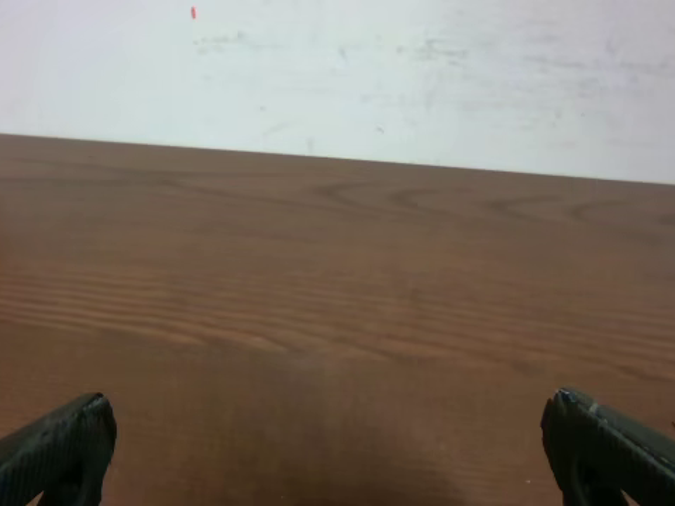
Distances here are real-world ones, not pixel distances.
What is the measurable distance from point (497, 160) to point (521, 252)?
0.192 metres

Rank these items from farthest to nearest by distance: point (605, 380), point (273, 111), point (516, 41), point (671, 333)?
point (273, 111) → point (516, 41) → point (671, 333) → point (605, 380)

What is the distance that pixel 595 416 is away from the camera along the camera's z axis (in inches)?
3.19

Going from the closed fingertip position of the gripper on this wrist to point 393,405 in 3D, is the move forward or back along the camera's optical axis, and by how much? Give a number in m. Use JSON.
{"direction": "forward", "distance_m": 0.198}

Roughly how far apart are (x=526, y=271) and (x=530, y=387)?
141 millimetres

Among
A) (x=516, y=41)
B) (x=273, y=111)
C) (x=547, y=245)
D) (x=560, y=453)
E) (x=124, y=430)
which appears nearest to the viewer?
(x=560, y=453)

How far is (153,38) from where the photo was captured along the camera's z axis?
54.4 centimetres

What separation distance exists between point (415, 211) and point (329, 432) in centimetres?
29.3

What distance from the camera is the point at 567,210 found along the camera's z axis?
531mm

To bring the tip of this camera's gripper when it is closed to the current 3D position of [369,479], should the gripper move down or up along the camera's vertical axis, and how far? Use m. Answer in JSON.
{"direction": "down", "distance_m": 0.092}

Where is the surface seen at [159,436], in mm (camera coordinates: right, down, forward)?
(-105, 108, 265)

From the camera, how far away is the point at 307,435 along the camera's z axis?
27.2 centimetres

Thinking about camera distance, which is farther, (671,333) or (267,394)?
(671,333)

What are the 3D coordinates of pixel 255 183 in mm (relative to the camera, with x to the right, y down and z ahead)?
(-98, -83, 544)

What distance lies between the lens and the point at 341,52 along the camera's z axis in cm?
53.9

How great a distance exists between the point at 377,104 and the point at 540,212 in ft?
0.766

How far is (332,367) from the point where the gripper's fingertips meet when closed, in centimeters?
22.7

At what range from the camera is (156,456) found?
0.255 meters

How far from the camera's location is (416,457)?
265mm

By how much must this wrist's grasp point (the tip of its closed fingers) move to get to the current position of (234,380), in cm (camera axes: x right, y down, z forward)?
(-6.7, 5.1, 20.8)

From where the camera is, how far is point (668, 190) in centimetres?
59.7

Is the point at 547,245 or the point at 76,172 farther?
the point at 76,172

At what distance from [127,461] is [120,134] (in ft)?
1.603

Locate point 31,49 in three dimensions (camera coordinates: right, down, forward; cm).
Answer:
(-38.2, -25.4, 55.9)

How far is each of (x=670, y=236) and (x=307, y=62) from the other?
45.3 cm

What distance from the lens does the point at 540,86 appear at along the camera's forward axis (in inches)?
21.45

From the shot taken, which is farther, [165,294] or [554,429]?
[165,294]
